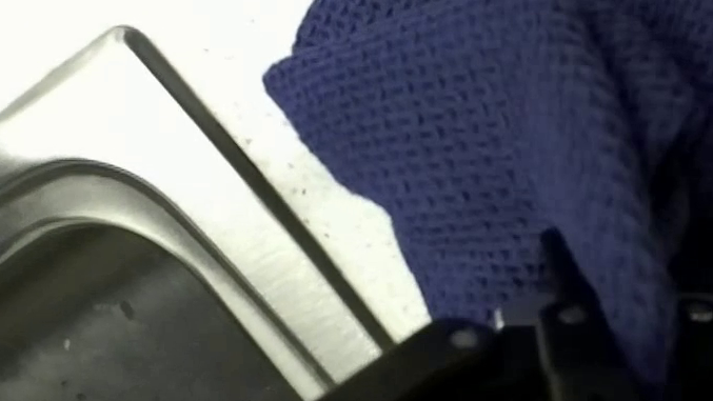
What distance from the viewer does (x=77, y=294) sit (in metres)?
0.47

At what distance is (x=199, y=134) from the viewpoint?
0.27 m

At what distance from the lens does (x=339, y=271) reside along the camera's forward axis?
279 mm

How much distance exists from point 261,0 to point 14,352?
1.141ft

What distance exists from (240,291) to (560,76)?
179mm

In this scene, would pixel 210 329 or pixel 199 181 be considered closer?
pixel 199 181

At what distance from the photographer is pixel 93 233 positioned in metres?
0.31

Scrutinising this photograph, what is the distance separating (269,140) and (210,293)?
2.72 inches

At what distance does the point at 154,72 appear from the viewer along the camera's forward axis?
0.880 feet

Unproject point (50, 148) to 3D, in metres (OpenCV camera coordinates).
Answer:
(-0.108, -0.019, 0.292)

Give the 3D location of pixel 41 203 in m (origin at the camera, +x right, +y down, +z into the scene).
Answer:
(-0.117, 0.001, 0.306)

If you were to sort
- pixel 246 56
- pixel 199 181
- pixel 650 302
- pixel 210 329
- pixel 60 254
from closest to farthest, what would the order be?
1. pixel 650 302
2. pixel 246 56
3. pixel 199 181
4. pixel 60 254
5. pixel 210 329

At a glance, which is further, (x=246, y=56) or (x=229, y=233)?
(x=229, y=233)

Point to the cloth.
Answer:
(488,124)

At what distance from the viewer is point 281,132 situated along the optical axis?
26.5 centimetres

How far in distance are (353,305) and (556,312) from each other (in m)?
0.17

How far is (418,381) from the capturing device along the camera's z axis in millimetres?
110

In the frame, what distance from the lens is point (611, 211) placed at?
12.8 centimetres
